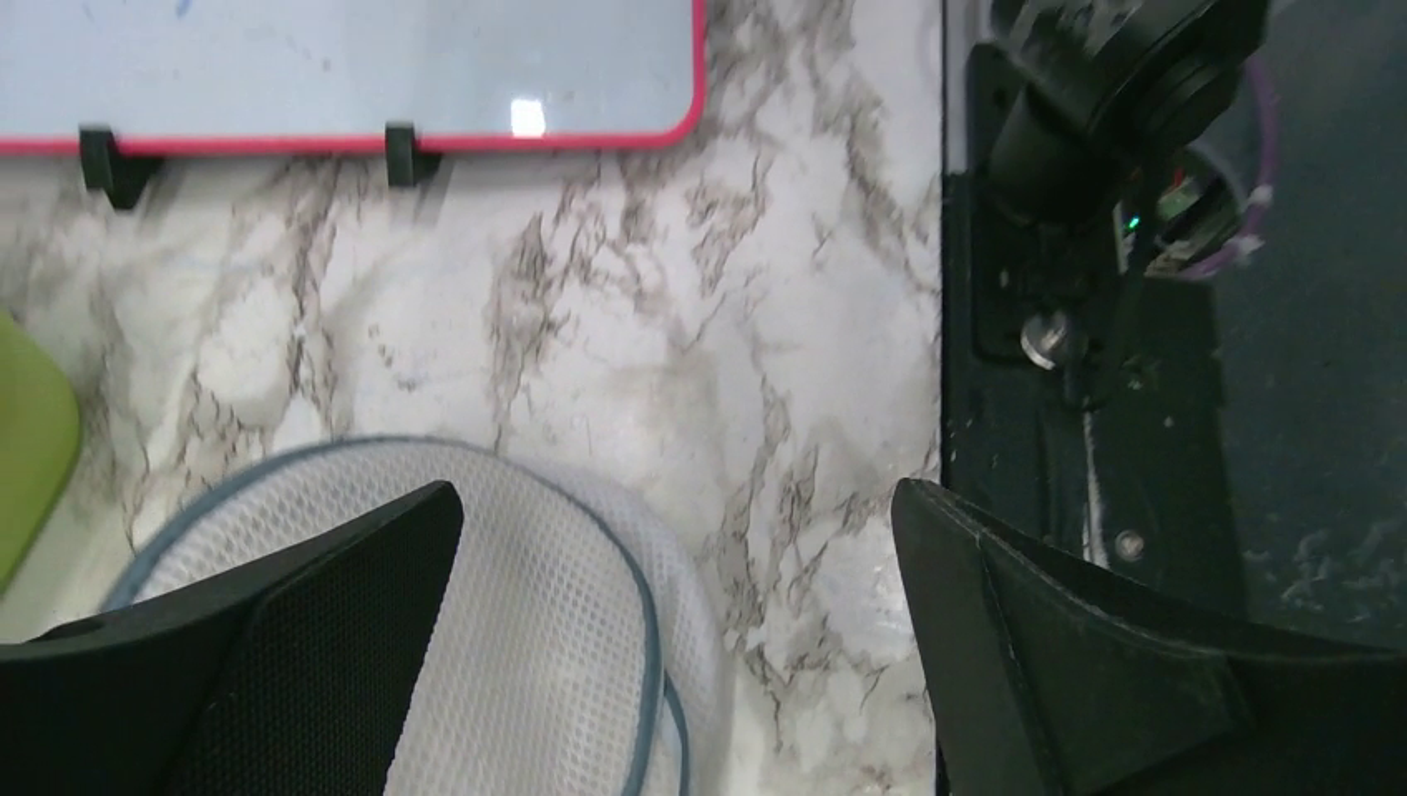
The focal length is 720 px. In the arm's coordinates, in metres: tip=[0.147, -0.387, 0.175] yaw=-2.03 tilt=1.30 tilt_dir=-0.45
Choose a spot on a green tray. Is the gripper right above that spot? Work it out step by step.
Green tray: at (37, 393)
Spot straight below the gripper: (698, 599)
Gap right in the picture ≈ -0.272 m
Gap up in the picture ≈ 0.082 m
Picture right, in the arm's axes = (cos(yaw), sin(yaw)) = (cos(-2.03), sin(-2.03)) = (-0.443, -0.896)
Picture up, in the arm's axes = (-sin(yaw), cos(yaw)) = (0.896, -0.443)
Move = gap right × picture right + gap up × picture up = -0.272 × (-0.443, -0.896) + 0.082 × (0.896, -0.443) = (0.194, 0.207) m
New position = tip + move = (0.147, -0.387) + (0.194, 0.207) = (0.341, -0.180) m
Distance to move = √(0.194² + 0.207²) = 0.284 m
Lined up (within 0.02 m)? 0.284 ≥ 0.02, so no
